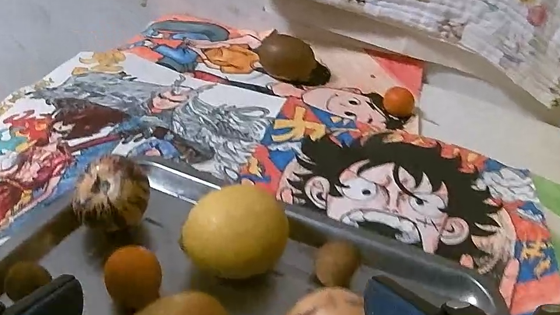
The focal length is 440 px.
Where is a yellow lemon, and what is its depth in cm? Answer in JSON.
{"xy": [234, 230], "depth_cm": 24.0}
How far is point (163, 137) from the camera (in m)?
0.374
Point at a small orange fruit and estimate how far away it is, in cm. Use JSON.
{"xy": [399, 100], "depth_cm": 42.6}
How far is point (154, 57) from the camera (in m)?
0.504
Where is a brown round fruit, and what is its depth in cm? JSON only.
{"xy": [286, 55], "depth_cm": 46.4}
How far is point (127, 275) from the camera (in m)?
0.227
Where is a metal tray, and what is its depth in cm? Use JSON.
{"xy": [411, 254], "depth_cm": 26.6}
